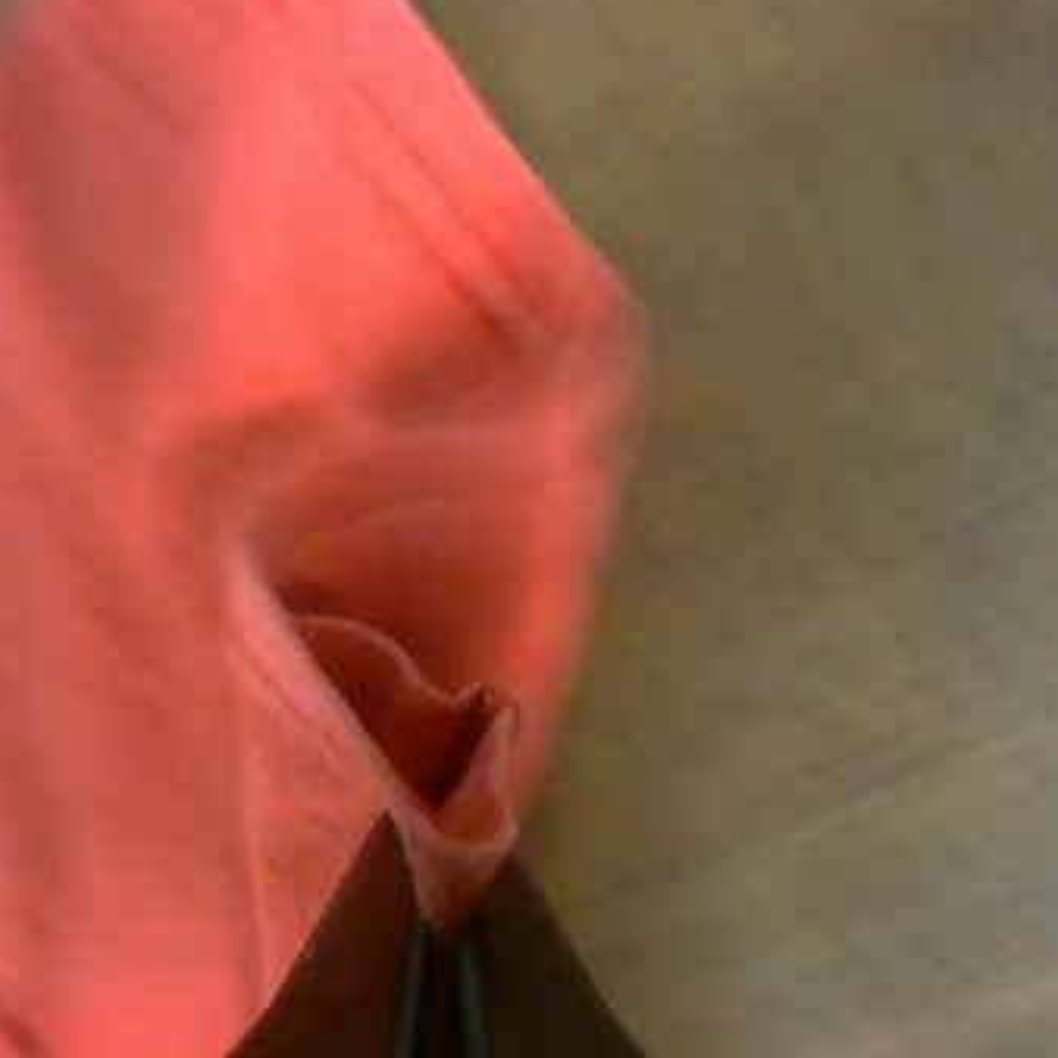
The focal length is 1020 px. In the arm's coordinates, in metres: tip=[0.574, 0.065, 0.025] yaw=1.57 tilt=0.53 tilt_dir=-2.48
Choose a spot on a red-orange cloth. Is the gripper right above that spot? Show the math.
Red-orange cloth: at (120, 514)
Where the gripper would land: (499, 795)
Gap right in the picture: about -0.043 m
Gap up in the picture: about 0.031 m
Picture right, in the arm's axes = (cos(yaw), sin(yaw)) = (cos(1.57), sin(1.57)) = (0.001, 1.000)
Picture up, in the arm's axes = (-sin(yaw), cos(yaw)) = (-1.000, 0.001)
Move = gap right * picture right + gap up * picture up = -0.043 * (0.001, 1.000) + 0.031 * (-1.000, 0.001) = (-0.031, -0.043) m
Target = tip + move = (0.574, 0.065) + (-0.031, -0.043) = (0.543, 0.022) m
Distance to move = sqrt((-0.031)^2 + (-0.043)^2) = 0.053 m
Lined up (within 0.02 m)? 0.053 >= 0.02, so no
